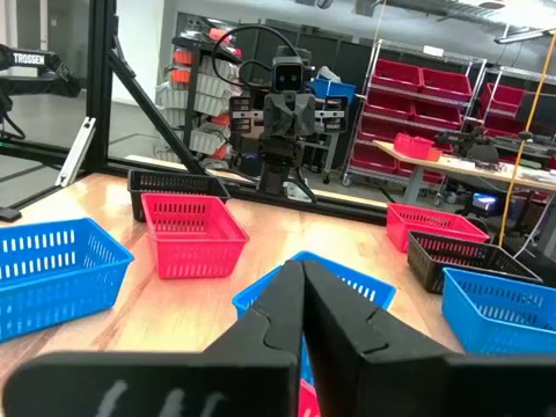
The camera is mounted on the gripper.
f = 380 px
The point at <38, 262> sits 37.7 cm from the camera.
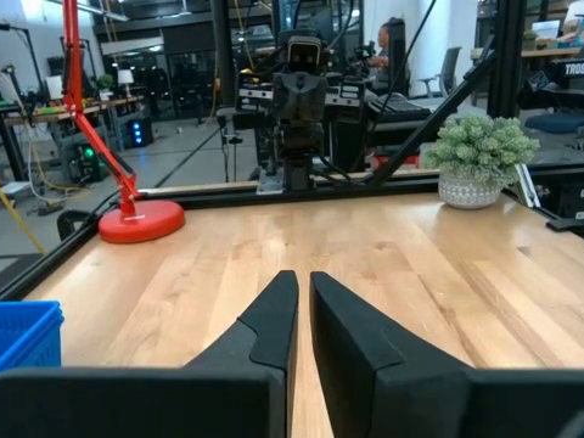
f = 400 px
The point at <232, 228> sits 64.9 cm from the camera.
